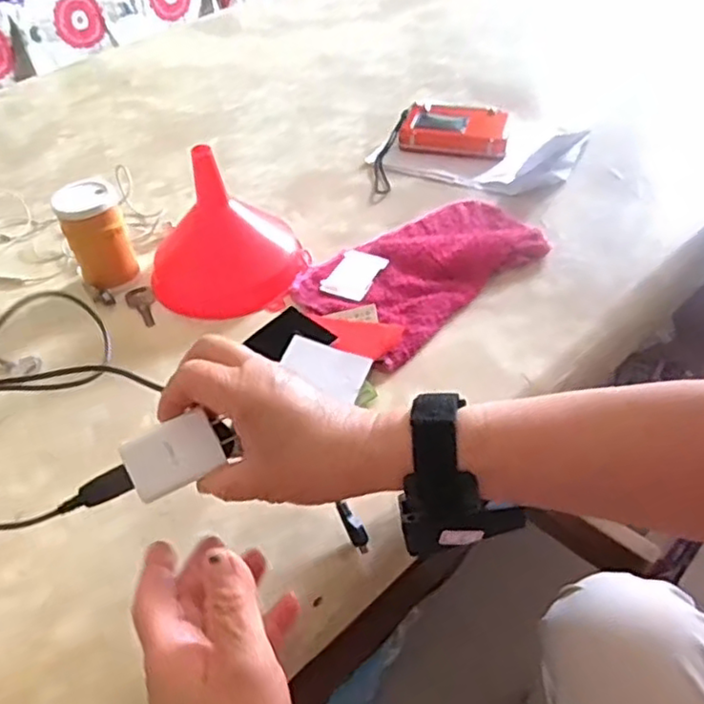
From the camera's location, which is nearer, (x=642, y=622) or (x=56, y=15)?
(x=642, y=622)

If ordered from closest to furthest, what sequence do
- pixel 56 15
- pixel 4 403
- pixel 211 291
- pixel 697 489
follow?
pixel 697 489 < pixel 4 403 < pixel 211 291 < pixel 56 15

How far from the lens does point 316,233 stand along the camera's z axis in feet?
2.15

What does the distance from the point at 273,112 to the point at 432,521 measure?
64.5 centimetres

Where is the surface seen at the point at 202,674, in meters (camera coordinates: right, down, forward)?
(-0.062, 0.134, 0.278)

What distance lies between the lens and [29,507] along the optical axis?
17.46 inches

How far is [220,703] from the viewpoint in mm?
270

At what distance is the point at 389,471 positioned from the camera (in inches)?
13.24

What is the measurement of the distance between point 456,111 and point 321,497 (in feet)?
1.89

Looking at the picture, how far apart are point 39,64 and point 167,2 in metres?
0.40

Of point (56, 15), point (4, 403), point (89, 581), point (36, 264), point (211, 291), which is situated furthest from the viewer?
point (56, 15)

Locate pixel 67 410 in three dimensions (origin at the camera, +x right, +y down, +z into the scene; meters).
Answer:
(-0.218, 0.045, 0.511)

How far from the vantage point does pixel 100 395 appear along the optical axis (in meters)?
0.52

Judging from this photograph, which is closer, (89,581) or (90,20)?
(89,581)

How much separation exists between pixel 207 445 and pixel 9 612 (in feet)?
0.53

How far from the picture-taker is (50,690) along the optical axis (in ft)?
1.19

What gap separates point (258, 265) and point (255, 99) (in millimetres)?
419

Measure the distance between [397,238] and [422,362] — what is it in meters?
0.17

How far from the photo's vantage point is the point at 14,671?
370 millimetres

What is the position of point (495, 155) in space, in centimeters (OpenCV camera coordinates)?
(15.8, -21.6, 73.7)

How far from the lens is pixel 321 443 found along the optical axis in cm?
34.1

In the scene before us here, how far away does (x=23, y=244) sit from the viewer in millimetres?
670

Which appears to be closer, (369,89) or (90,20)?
(369,89)
